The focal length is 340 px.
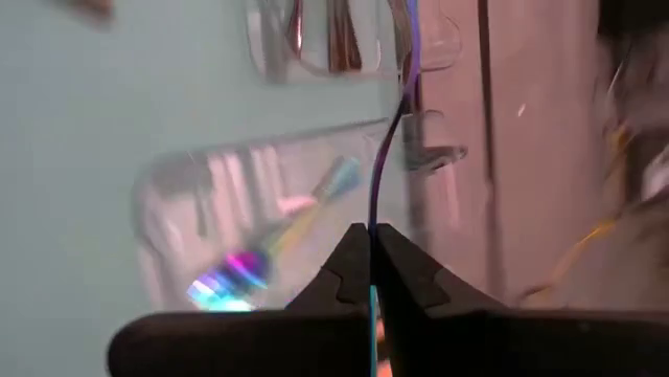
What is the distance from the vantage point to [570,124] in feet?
6.856

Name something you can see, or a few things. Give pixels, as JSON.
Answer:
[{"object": "iridescent blue utensil", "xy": [379, 164]}]

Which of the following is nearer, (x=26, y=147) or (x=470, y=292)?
(x=470, y=292)

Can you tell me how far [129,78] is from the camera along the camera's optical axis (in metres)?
0.265

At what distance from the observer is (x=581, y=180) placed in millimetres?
2216

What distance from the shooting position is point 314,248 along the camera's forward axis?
1.170ft

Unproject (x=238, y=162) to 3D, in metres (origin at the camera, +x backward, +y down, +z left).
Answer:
(-0.312, -0.024, 0.089)

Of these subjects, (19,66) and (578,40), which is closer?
(19,66)

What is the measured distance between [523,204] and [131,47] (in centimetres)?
209.0

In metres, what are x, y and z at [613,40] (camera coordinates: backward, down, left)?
(-2.210, -0.979, -1.826)

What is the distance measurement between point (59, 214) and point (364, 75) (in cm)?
30.0

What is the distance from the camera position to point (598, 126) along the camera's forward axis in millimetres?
2246

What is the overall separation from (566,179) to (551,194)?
0.171 meters

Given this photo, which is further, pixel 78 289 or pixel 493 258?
pixel 493 258

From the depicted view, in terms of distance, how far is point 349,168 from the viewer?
14.55 inches

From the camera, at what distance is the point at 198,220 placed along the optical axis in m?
0.298

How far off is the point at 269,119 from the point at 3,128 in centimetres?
19.1

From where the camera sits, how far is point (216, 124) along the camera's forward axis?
30.0 cm
